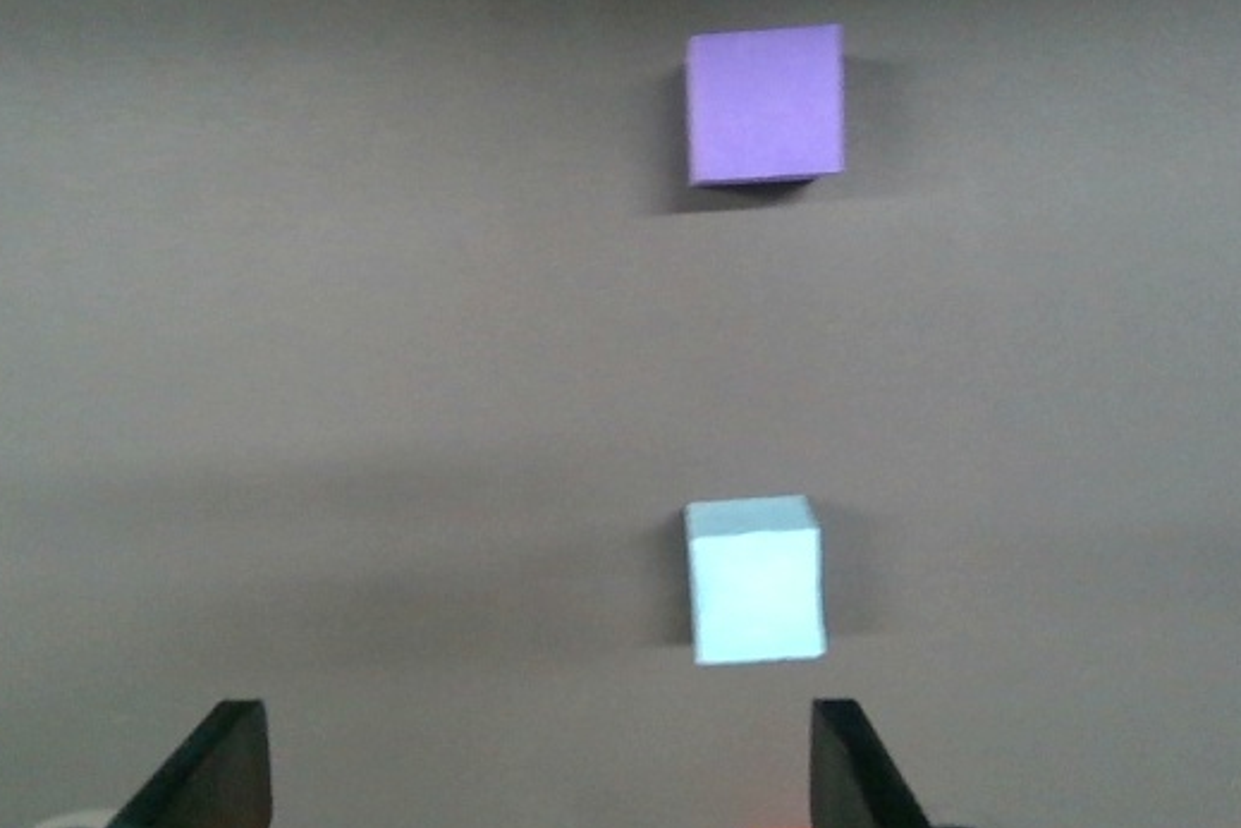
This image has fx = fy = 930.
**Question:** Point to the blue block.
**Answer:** x=754, y=580

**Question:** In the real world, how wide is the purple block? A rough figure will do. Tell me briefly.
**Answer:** 3 inches wide.

